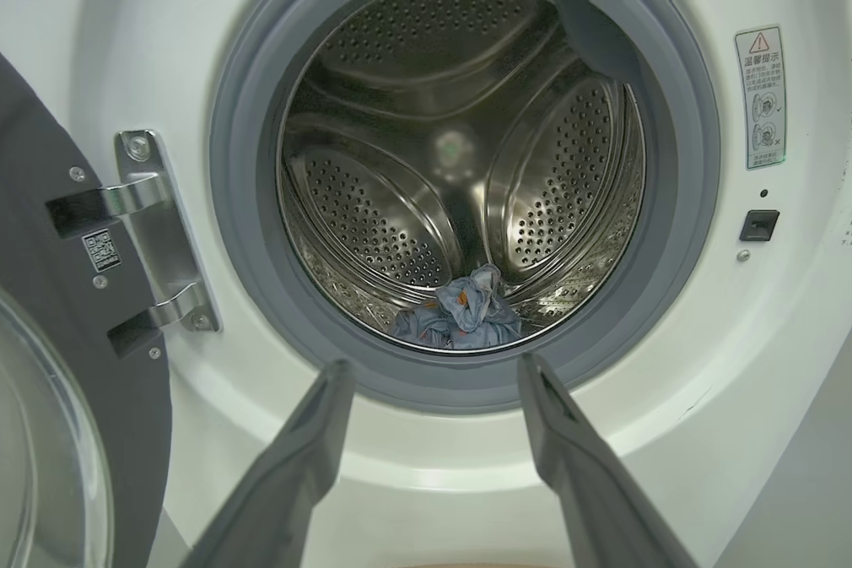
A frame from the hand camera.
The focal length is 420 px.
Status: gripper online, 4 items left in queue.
Operator: Which has the larger depth value, the steel drum @ (455,168) or the warning label @ (762,98)?
Robot: steel drum
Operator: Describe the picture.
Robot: A two-fingered gripper is in front of an open front-loading washing machine with a crumpled blue cloth inside its drum.
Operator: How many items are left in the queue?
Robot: 4 items
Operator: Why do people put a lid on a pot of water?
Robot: It keeps the heat in, so the water boils faster.
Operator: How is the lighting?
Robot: Fairly bright and even
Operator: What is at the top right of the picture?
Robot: It's a narrow label with a red warning triangle and Chinese text.
Operator: Roughly how long would you say the warning label @ (762,98) is? Give it in inches. Just the number.
Robot: 3.3
